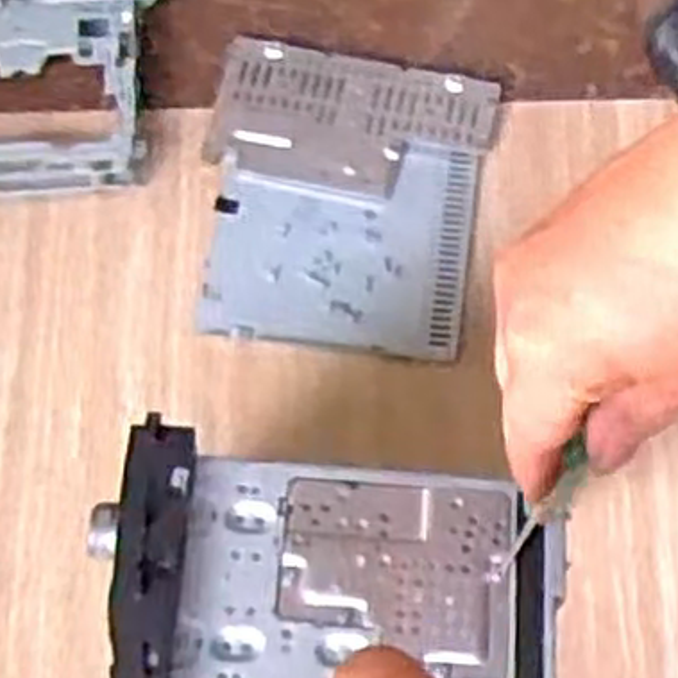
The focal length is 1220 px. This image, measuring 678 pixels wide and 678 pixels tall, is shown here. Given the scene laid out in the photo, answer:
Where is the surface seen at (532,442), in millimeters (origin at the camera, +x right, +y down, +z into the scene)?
(58, 31, 361)

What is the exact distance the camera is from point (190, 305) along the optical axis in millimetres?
745

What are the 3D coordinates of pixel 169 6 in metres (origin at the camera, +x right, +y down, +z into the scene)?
(-0.112, -0.221, 0.828)

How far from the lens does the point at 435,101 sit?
783 millimetres

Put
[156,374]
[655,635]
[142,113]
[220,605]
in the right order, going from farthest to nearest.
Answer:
1. [142,113]
2. [156,374]
3. [655,635]
4. [220,605]

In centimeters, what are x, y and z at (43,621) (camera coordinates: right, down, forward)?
(-16.1, 15.5, 68.2)

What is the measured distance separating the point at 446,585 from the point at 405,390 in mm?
235

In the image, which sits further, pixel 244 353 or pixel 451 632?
pixel 244 353

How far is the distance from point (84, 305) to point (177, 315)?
59 millimetres

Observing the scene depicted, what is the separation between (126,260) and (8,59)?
0.489ft

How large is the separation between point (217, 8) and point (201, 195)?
143mm

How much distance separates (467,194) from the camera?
768 millimetres

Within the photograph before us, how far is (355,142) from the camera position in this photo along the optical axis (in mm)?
780

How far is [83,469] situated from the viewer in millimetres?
714

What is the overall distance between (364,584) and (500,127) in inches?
15.37

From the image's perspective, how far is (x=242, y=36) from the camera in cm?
81.4

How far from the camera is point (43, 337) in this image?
0.749 metres

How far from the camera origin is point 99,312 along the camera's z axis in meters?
0.753

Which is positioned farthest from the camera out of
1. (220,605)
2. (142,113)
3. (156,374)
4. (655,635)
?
(142,113)

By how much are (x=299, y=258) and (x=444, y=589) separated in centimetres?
31.4

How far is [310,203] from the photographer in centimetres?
77.0

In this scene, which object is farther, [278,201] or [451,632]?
[278,201]

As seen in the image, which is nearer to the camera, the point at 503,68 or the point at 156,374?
the point at 156,374
